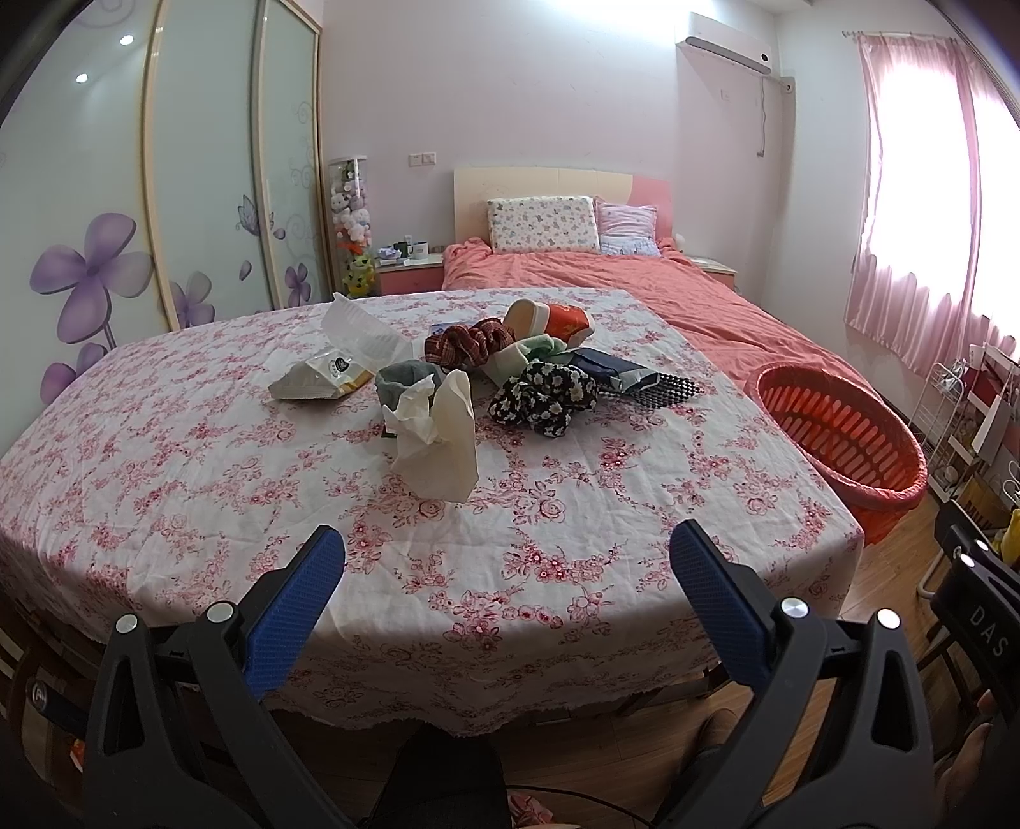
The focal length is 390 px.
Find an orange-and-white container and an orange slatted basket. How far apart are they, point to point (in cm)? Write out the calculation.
Orange-and-white container: pixel (529, 317), depth ≈ 35.7 cm
Orange slatted basket: pixel (798, 404), depth ≈ 47.0 cm
Gap across the image ≈ 41.9 cm
Depth gap = 47.0 − 35.7 = 11.3 cm
Straight-line distance = √(gap across the image² + depth gap²) = √(41.9² + 11.3²) = 43.4 cm
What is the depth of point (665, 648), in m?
0.205
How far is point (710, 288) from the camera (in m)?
1.758
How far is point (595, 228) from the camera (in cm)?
221.1
